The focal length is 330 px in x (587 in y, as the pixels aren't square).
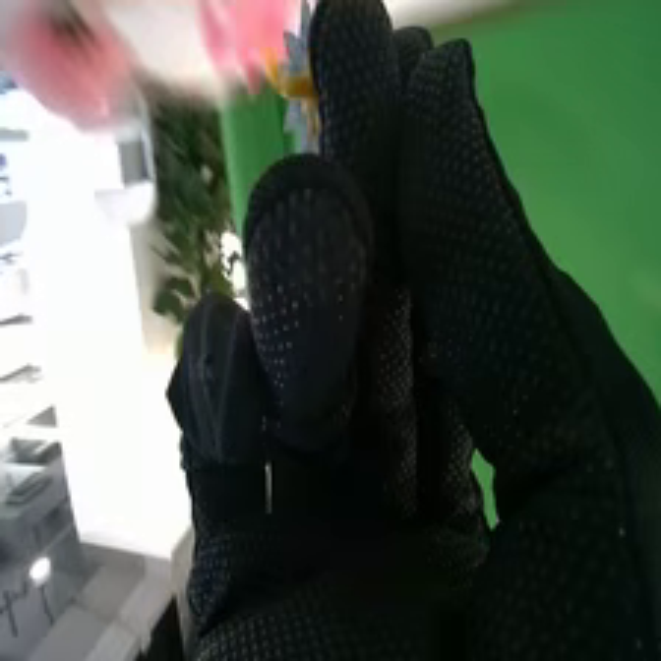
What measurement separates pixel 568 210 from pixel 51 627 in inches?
140.19

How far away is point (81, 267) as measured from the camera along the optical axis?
2272mm

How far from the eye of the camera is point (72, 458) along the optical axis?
8.414ft

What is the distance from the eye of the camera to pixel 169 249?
7.572 ft

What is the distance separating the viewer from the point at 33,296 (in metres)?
2.40

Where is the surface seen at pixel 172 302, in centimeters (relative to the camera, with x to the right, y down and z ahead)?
(-115.6, -10.2, 238.3)

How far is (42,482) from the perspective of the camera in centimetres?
343.0

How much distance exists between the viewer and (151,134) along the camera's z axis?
2.11 meters

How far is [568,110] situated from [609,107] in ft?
0.31

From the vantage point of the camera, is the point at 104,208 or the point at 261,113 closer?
the point at 261,113

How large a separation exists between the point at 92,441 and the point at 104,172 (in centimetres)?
116.1

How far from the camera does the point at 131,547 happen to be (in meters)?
2.55

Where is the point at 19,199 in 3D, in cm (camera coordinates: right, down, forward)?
(-217.5, -50.0, 228.8)

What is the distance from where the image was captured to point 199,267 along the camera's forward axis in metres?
2.47

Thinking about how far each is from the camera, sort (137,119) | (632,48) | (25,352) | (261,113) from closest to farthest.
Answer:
(632,48) → (261,113) → (137,119) → (25,352)

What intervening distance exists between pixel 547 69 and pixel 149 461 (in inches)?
103.21

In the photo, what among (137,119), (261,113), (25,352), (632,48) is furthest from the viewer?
(25,352)

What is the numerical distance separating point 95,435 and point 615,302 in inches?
119.78

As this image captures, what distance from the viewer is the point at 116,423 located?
7.932 ft

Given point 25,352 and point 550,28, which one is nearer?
point 550,28

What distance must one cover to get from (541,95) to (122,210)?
2.26 m

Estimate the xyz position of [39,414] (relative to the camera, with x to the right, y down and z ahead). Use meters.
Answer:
(-3.119, 0.519, 3.506)

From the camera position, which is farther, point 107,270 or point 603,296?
point 107,270
